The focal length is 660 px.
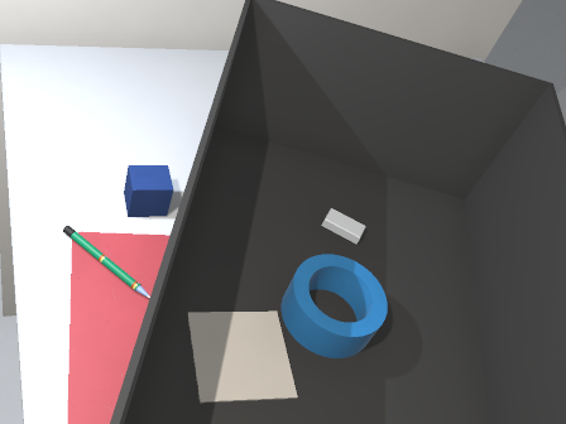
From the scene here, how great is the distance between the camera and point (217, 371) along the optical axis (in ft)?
2.289

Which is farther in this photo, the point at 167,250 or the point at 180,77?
the point at 180,77

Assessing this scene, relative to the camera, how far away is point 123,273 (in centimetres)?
73.6

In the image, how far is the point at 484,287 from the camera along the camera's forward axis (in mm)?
869

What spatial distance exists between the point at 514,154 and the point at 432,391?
1.097ft

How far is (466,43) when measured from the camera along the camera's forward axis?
4.186 feet

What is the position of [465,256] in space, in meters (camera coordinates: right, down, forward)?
(0.246, 0.061, 0.931)

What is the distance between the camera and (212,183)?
34.74 inches

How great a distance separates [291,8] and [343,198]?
0.898 feet

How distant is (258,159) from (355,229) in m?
0.173

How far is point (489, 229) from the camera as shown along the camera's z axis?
0.904 meters

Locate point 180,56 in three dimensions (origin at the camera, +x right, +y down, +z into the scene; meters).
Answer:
(-0.168, -0.255, 1.055)

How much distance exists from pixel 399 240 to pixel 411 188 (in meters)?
0.112

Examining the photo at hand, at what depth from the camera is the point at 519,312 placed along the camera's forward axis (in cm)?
76.9

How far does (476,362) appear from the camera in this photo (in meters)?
0.815

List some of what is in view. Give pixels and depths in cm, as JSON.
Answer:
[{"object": "tile", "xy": [240, 356], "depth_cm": 71.8}, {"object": "block", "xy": [148, 191], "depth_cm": 77.9}, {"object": "pen", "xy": [105, 260], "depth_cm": 74.0}]
